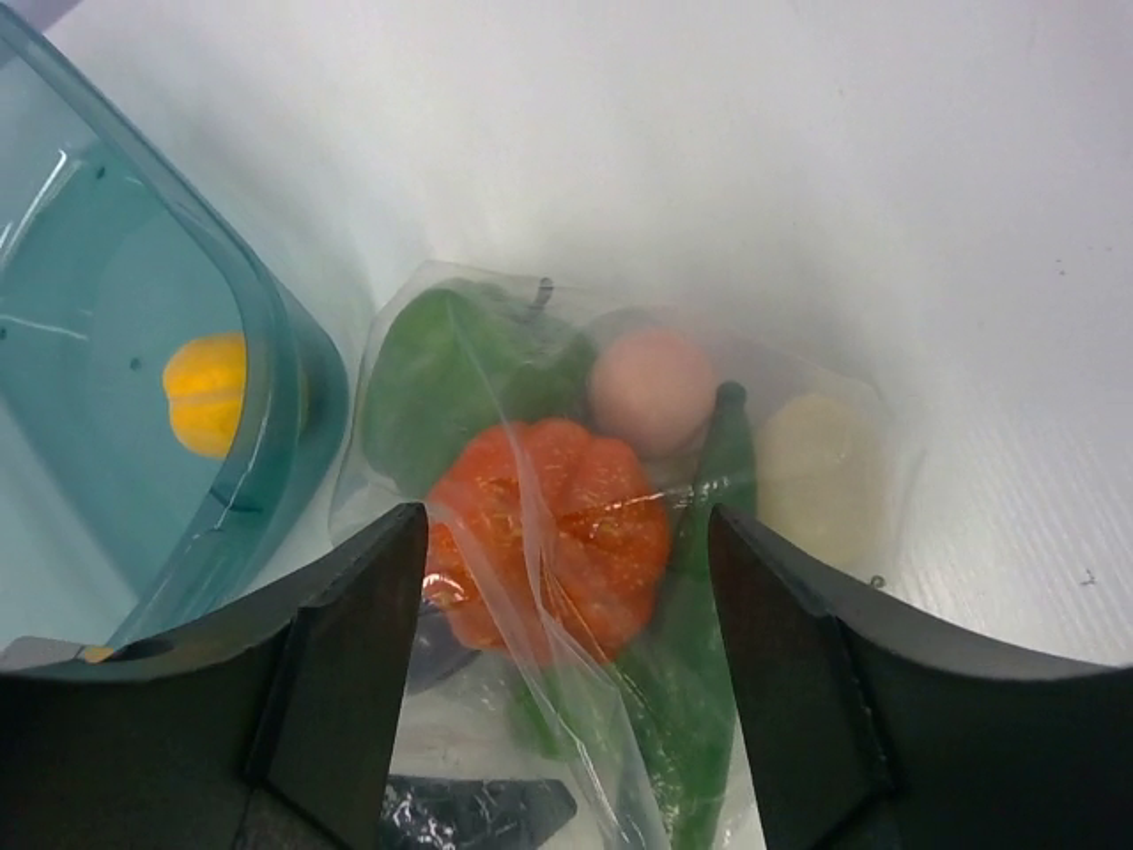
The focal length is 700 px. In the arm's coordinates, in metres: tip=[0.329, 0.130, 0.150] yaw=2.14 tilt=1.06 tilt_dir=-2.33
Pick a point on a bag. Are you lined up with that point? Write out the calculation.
Bag: at (569, 425)
Going straight down, the gripper lands at: (651, 525)
Offset right in the image ≈ -0.026 m
Offset up in the image ≈ 0.031 m
Image right, in the arm's axes = (cos(yaw), sin(yaw)) = (cos(2.14), sin(2.14)) = (-0.539, 0.842)
Image up, in the arm's axes = (-sin(yaw), cos(yaw)) = (-0.842, -0.539)
Move = offset right × image right + offset up × image up = -0.026 × (-0.539, 0.842) + 0.031 × (-0.842, -0.539) = (-0.012, -0.039) m
New position = tip + move = (0.329, 0.130) + (-0.012, -0.039) = (0.317, 0.091) m
Distance to move = √((-0.012)² + (-0.039)²) = 0.041 m
Lined up (within 0.02 m)? 0.041 ≥ 0.02, so no
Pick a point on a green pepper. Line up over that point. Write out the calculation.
Green pepper: at (473, 358)
Going straight down, the gripper lands at: (651, 525)
Offset right in the image ≈ -0.057 m
Offset up in the image ≈ 0.054 m
Image right, in the arm's axes = (cos(yaw), sin(yaw)) = (cos(2.14), sin(2.14)) = (-0.539, 0.842)
Image up, in the arm's axes = (-sin(yaw), cos(yaw)) = (-0.842, -0.539)
Move = offset right × image right + offset up × image up = -0.057 × (-0.539, 0.842) + 0.054 × (-0.842, -0.539) = (-0.015, -0.077) m
New position = tip + move = (0.329, 0.130) + (-0.015, -0.077) = (0.314, 0.053) m
Distance to move = √((-0.015)² + (-0.077)²) = 0.078 m
Lined up before the move (within 0.02 m)? 0.078 ≥ 0.02, so no
